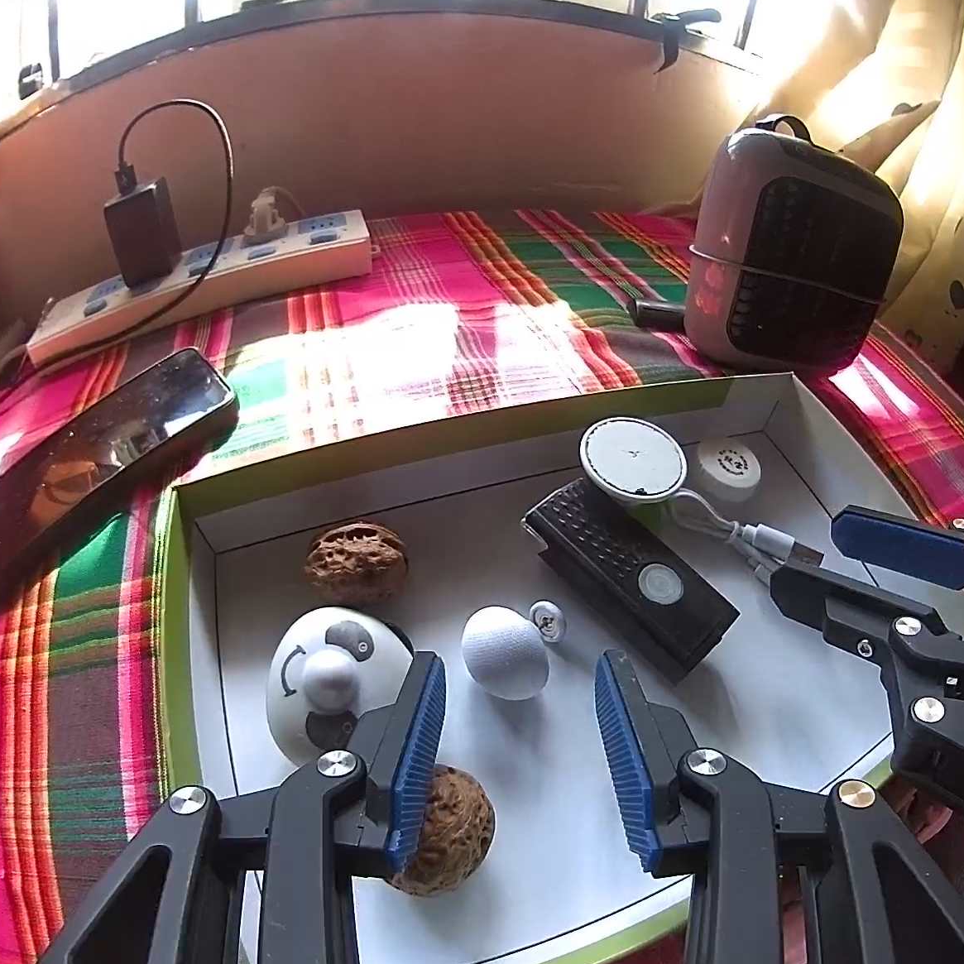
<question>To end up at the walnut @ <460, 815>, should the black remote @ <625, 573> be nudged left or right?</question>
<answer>Left</answer>
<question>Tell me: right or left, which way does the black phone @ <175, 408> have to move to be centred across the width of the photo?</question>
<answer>Right</answer>
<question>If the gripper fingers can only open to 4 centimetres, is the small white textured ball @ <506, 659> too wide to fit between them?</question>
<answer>No</answer>
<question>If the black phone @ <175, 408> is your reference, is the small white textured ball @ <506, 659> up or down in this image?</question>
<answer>Down</answer>
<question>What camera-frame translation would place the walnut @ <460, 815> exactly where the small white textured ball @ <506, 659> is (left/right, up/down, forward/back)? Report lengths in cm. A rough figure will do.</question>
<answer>Right 1 centimetre, then up 3 centimetres, then forward 3 centimetres</answer>
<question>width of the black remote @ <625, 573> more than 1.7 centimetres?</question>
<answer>Yes</answer>
